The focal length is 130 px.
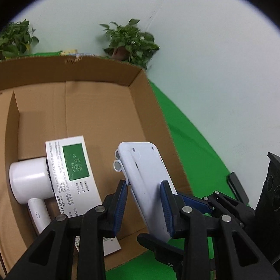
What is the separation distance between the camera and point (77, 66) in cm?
20.9

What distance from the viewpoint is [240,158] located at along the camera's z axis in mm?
427

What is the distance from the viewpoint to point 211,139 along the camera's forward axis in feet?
1.77

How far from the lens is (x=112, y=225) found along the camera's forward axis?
0.213 feet

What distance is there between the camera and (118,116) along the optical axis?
0.27 m

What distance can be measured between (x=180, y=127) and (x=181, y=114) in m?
0.14

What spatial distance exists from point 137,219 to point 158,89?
704 mm

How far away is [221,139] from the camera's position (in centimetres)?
49.8

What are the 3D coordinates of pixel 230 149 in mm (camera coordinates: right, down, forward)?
(385, 32, 463)

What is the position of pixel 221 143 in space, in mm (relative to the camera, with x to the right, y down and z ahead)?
(357, 8, 502)

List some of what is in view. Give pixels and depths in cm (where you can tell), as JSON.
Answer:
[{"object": "cardboard divider", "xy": [11, 138]}, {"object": "green label", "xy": [73, 172], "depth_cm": 14.3}, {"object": "white hair dryer", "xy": [29, 183]}, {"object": "open cardboard box", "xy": [99, 103], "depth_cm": 25.3}, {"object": "green cloth", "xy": [194, 140], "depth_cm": 48.3}]

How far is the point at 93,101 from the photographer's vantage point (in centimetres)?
24.7

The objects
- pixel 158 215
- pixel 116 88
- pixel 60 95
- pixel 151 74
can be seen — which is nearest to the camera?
pixel 158 215

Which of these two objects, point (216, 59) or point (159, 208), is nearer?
point (159, 208)

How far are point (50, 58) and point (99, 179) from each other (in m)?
0.23

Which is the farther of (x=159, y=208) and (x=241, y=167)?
(x=241, y=167)

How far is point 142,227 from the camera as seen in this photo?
0.19 m

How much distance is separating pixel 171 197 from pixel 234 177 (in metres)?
0.48
